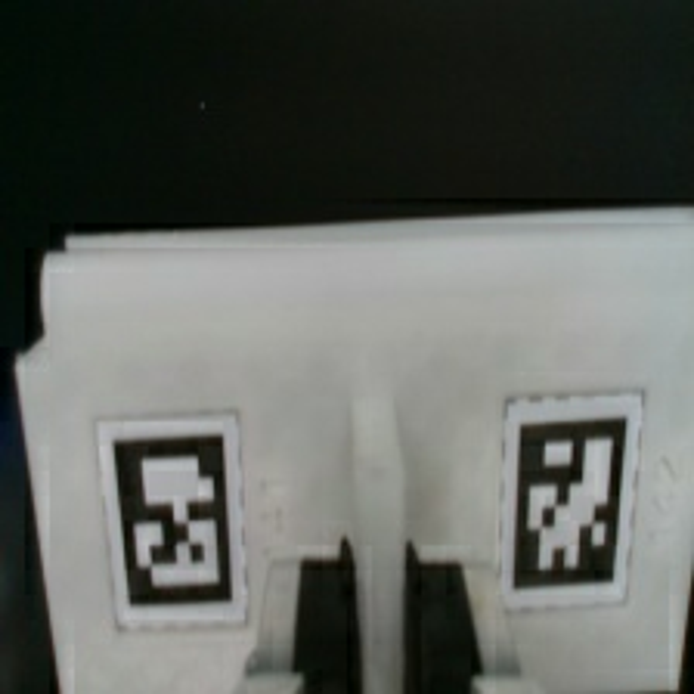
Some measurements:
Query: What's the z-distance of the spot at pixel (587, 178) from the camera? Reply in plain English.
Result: The photo places the spot at pixel (587, 178) at a depth of 5.6 in.
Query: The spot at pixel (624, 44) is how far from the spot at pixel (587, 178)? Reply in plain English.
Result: The distance separating the spot at pixel (587, 178) and the spot at pixel (624, 44) is roughly 0.9 in.
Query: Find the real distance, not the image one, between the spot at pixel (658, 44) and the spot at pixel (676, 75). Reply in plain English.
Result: The distance of the spot at pixel (658, 44) from the spot at pixel (676, 75) is about 0.3 in.
